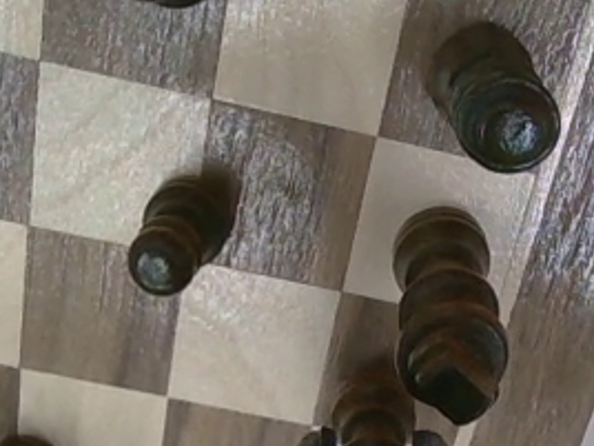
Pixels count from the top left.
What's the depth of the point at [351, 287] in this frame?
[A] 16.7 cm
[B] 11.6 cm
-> [A] 16.7 cm
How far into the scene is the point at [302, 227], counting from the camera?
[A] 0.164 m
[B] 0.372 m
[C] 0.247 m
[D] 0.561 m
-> [A] 0.164 m
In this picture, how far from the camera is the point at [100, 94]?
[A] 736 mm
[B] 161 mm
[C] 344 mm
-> [B] 161 mm
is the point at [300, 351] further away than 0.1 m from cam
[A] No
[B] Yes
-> [B] Yes
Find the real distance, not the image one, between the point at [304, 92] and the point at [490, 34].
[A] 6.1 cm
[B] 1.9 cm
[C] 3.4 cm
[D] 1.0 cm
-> [C] 3.4 cm
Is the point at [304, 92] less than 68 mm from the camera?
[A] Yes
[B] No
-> [B] No
